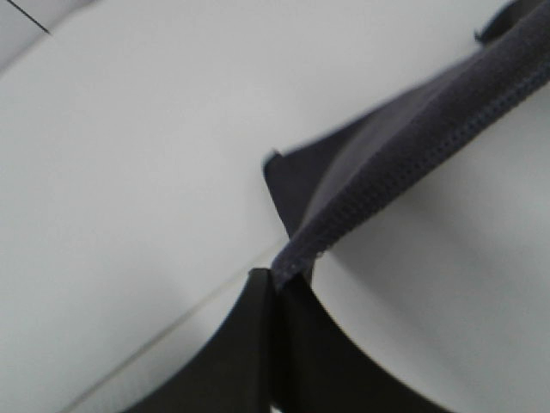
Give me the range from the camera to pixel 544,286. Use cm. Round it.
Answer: Its depth is about 30 cm.
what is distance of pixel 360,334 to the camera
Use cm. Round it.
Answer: It's 33 cm away.
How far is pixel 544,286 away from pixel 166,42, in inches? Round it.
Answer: About 21 in.
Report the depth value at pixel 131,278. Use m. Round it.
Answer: Around 0.44 m.
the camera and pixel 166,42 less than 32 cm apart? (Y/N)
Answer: N
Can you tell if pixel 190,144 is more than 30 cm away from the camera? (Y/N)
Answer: Y
